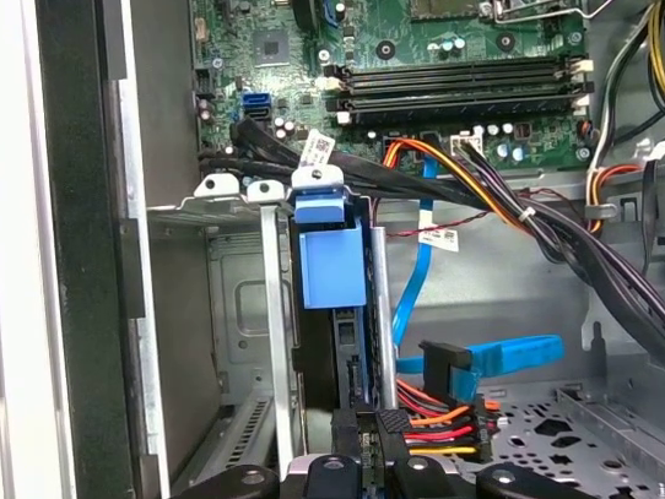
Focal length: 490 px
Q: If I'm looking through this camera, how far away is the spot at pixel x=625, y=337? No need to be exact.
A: It's 26 centimetres away.
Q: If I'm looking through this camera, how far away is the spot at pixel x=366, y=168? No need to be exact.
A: It's 24 centimetres away.
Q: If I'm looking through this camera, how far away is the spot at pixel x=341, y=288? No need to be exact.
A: It's 16 centimetres away.
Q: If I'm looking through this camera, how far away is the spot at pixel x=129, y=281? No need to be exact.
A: It's 15 centimetres away.
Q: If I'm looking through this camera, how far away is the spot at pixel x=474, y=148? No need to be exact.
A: It's 27 centimetres away.
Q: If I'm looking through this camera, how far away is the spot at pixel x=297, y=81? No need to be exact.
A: It's 30 centimetres away.
